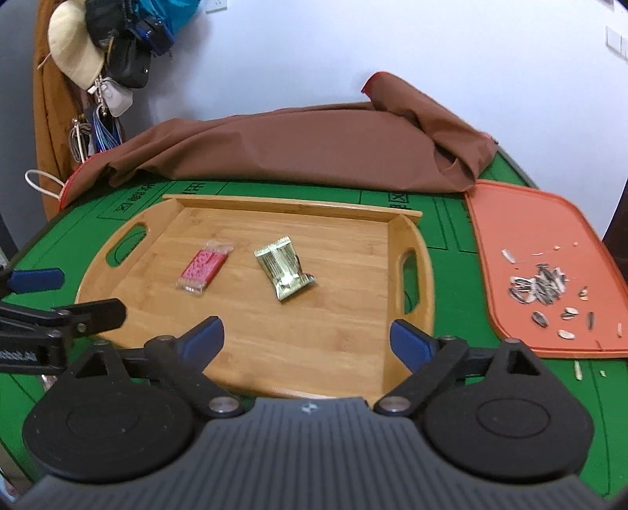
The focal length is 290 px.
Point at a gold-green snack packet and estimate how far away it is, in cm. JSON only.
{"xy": [283, 268], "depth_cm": 28.8}
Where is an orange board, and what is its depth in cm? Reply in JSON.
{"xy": [523, 222], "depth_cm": 36.9}
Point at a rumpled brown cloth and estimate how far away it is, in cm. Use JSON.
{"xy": [314, 145], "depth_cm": 48.3}
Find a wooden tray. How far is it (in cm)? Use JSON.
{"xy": [412, 232], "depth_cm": 30.7}
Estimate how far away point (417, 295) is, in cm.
27.2
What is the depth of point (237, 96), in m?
0.931
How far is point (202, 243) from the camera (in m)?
0.347
